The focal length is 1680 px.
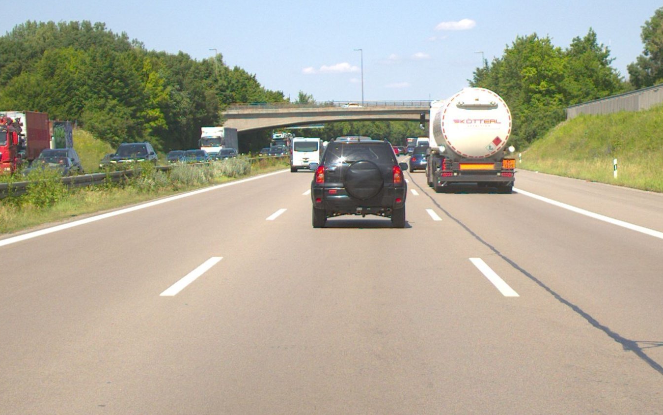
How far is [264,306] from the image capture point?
52.8ft

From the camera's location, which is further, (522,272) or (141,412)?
(522,272)

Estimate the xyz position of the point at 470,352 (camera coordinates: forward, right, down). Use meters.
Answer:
(12.48, 1.03, 1.06)

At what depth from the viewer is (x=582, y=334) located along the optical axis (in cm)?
1380

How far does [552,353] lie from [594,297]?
481cm

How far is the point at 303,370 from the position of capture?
11483 mm

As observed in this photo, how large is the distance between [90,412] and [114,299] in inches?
278

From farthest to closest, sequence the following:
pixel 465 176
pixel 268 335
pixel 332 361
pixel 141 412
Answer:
pixel 465 176
pixel 268 335
pixel 332 361
pixel 141 412

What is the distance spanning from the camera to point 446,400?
33.4 feet

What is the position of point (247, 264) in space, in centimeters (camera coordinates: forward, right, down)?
(2169, -107, 72)

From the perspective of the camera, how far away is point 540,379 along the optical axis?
11117 mm

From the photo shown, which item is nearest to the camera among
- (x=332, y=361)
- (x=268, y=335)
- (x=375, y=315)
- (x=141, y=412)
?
(x=141, y=412)

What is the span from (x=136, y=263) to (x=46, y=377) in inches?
418

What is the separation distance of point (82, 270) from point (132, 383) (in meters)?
9.82

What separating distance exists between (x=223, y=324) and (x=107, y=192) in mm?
29566

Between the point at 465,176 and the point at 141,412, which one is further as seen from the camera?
the point at 465,176

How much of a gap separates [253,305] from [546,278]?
15.7ft

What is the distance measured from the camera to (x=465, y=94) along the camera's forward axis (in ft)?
173

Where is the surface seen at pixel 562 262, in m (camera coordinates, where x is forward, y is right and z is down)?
(22.13, 3.04, 0.72)

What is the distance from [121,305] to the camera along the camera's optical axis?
16007 millimetres

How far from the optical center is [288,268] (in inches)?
824

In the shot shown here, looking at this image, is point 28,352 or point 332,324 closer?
point 28,352

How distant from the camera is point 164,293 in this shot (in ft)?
56.9
